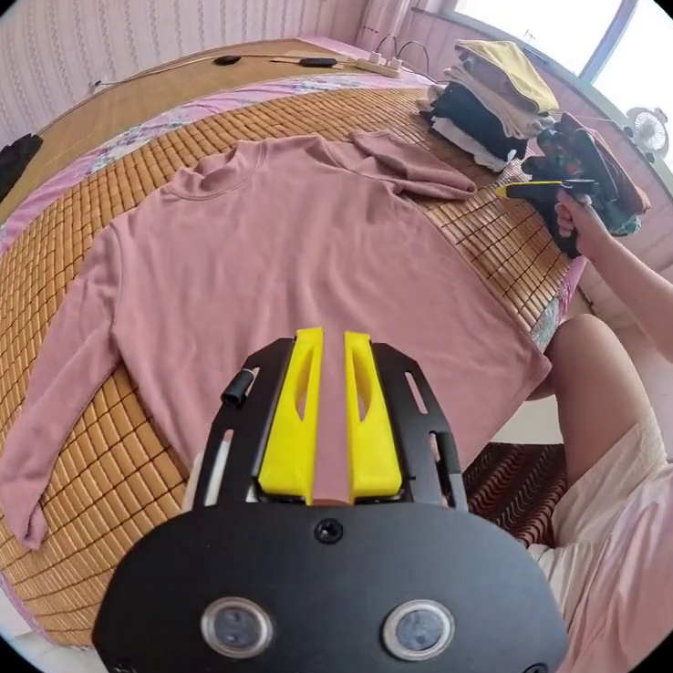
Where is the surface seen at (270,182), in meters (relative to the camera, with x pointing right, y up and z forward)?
(-0.115, 0.262, 0.385)

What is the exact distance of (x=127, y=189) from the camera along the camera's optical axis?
0.375 meters

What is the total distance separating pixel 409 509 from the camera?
0.166 ft

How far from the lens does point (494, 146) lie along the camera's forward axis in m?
0.486

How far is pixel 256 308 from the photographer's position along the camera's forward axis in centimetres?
31.4

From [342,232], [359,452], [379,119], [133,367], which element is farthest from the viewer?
[379,119]

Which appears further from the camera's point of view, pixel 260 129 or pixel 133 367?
pixel 260 129

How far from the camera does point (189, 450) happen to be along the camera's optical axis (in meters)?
0.241

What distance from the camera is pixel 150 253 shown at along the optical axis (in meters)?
0.312

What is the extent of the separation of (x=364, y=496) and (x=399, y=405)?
1.30 inches

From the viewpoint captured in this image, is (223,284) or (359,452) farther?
(223,284)

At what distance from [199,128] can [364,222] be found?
52.5cm

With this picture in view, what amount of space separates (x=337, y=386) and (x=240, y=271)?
19.9 centimetres

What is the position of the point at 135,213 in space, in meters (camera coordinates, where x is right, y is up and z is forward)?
(-0.338, 0.201, 0.321)

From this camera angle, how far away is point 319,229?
367 millimetres

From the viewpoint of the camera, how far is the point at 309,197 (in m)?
0.384

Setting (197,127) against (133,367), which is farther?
(197,127)

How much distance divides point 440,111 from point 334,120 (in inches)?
12.19

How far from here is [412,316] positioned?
33.9 centimetres

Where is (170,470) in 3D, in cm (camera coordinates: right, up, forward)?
(-18.9, -15.4, 23.6)

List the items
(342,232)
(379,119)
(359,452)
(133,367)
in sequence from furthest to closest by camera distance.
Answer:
(379,119), (342,232), (133,367), (359,452)

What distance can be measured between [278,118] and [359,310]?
22.48 inches

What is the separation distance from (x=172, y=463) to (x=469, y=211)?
25.65 inches
